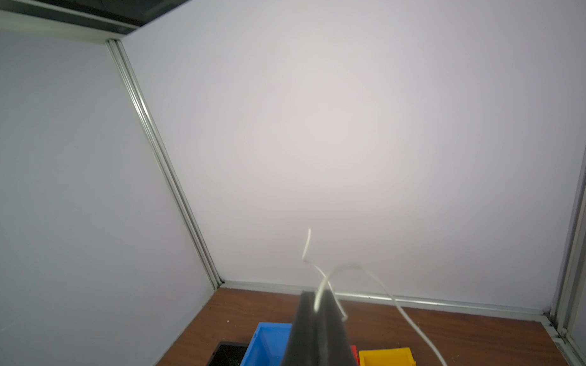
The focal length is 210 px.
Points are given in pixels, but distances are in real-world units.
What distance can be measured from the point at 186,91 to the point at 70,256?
0.532 m

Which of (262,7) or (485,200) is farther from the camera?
(262,7)

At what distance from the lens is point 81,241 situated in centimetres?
63.0

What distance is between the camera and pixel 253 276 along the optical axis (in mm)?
901

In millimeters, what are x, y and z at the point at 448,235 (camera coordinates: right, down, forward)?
(423, 133, 552)

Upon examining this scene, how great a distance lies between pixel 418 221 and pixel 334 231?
24.5 centimetres

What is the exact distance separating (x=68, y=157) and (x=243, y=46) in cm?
54.7

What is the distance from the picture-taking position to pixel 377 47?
47.8 cm

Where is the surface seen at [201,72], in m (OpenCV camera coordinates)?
(-0.272, -0.312, 0.660)

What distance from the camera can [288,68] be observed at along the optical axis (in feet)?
1.860

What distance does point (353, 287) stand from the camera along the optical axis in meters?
0.734

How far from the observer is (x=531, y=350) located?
48.8 cm

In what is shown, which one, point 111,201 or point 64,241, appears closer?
point 64,241

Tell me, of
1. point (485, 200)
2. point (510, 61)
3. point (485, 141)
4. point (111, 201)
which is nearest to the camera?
point (510, 61)

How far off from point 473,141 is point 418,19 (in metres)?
0.279

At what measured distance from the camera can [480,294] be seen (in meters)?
0.570

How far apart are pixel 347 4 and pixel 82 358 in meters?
1.084

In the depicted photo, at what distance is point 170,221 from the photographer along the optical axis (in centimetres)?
84.9

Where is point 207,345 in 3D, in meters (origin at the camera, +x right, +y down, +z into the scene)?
(-0.292, 0.520, 0.750)

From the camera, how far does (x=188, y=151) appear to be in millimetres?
785

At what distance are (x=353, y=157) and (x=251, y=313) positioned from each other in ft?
2.187

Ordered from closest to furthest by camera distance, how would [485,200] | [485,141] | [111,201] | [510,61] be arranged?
[510,61]
[485,141]
[485,200]
[111,201]

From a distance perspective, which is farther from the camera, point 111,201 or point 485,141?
point 111,201
